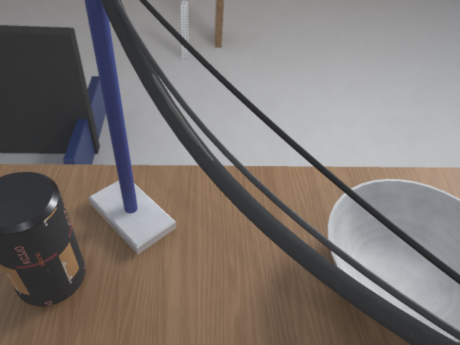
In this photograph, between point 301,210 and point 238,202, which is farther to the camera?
point 301,210

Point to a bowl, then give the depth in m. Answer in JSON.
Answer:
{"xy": [394, 256], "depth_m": 0.446}

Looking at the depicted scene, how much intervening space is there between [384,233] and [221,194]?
0.196 metres

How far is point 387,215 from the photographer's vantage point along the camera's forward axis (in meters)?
0.464

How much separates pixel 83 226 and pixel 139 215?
65mm

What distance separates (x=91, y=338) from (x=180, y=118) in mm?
226

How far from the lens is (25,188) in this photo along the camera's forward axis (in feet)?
1.073

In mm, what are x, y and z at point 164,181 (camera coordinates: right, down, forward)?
(-82, 11, 509)

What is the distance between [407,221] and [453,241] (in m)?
0.051

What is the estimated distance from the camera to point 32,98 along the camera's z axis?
5.351 feet

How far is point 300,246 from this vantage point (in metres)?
0.250

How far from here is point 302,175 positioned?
0.533 meters

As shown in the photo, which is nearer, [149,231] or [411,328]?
[411,328]

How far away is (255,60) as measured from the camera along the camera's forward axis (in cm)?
256.9

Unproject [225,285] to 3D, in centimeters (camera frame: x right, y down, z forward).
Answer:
(-0.5, 11.6, 41.2)

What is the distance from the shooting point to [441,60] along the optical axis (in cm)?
272.1

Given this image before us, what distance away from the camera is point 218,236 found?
1.490 feet

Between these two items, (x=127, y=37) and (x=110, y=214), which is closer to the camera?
(x=127, y=37)
